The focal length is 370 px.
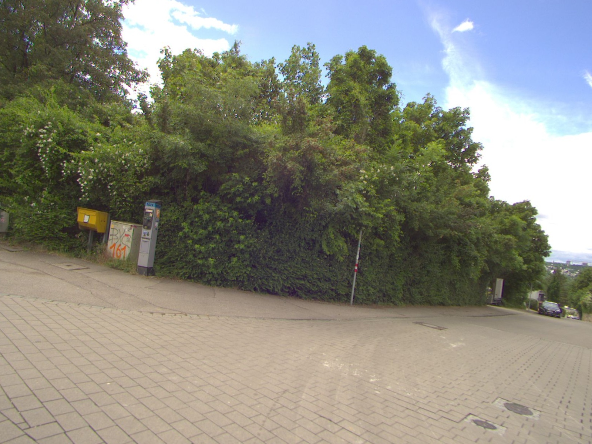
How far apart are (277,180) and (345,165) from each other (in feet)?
6.35

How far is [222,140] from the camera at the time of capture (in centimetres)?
945

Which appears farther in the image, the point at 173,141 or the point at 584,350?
the point at 584,350

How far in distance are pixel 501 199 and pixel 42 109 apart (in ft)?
102

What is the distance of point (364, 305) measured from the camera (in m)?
12.8

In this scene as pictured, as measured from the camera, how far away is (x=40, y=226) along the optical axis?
1003 cm

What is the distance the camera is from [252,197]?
9.51 metres

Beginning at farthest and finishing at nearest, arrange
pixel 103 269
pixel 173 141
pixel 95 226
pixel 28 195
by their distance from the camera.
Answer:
pixel 28 195 → pixel 95 226 → pixel 103 269 → pixel 173 141

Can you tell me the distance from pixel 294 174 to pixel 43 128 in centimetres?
764

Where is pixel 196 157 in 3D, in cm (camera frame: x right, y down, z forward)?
(-247, -154, 902)

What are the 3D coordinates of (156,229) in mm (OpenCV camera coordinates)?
(-3559, 192, 9153)

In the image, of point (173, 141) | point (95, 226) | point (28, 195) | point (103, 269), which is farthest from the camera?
point (28, 195)

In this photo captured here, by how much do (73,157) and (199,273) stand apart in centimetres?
446

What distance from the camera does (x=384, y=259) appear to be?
13868 mm

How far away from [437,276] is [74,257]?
610 inches

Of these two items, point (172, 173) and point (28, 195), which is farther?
point (28, 195)

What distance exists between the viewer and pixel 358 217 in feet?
38.4

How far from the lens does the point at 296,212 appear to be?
10014 millimetres

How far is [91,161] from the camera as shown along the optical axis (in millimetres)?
10357

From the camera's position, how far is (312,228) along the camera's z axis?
10.7 m

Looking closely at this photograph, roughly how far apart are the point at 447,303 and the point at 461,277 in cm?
209

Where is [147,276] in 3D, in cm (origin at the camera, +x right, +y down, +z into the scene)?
(-368, 129, 889)
